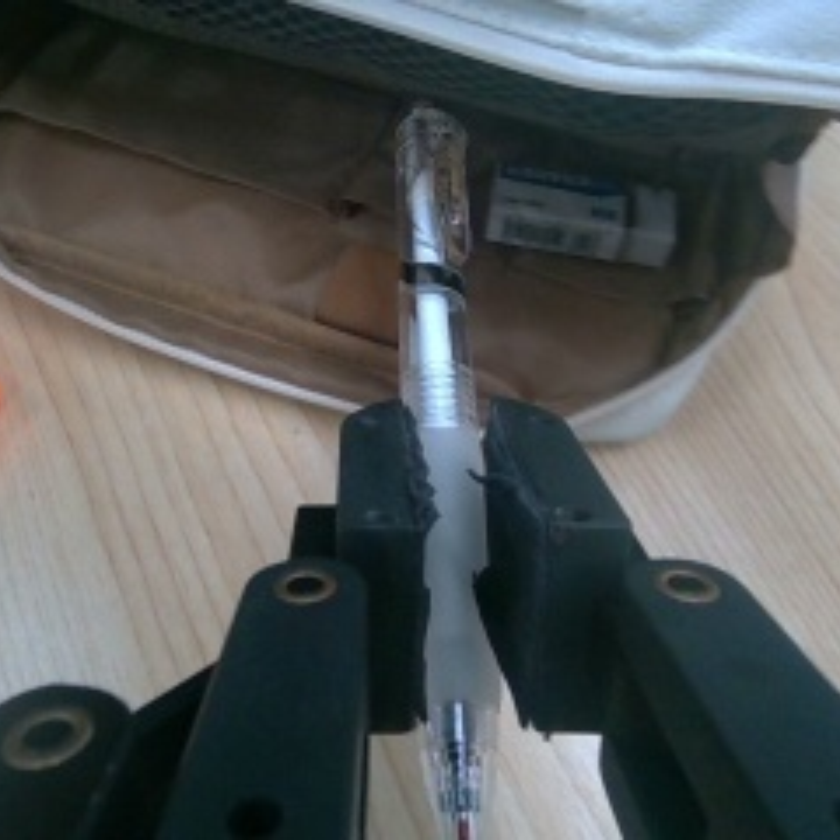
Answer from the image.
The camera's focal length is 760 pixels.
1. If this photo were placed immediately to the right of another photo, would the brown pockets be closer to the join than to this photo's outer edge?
Yes.
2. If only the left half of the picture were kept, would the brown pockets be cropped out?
No.
